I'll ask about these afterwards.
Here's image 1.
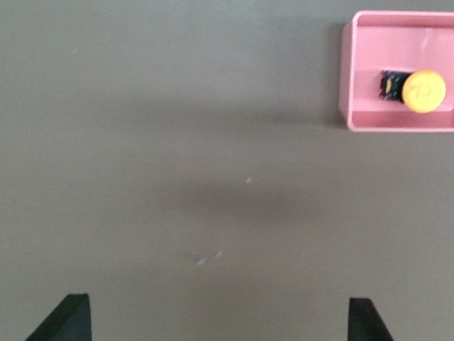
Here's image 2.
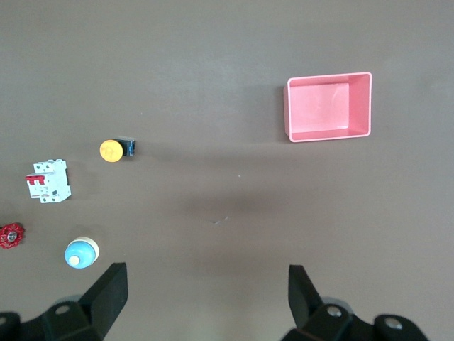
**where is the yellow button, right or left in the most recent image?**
left

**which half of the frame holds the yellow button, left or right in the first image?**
right

